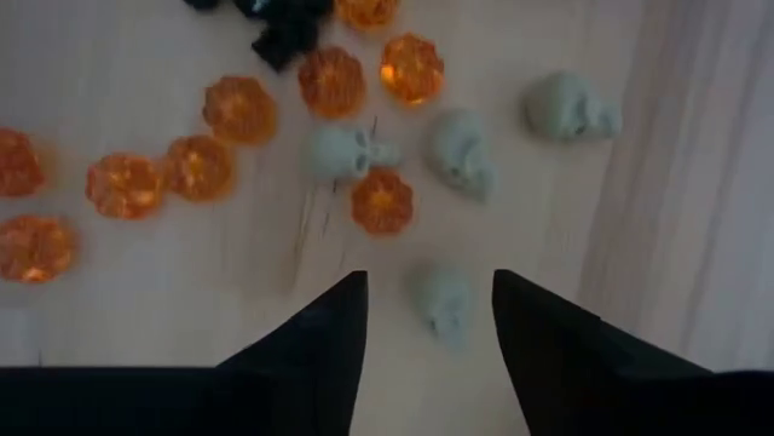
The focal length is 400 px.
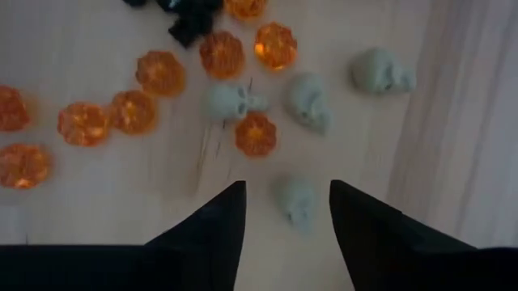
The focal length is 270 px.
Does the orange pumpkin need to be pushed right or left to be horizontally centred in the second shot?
Right.
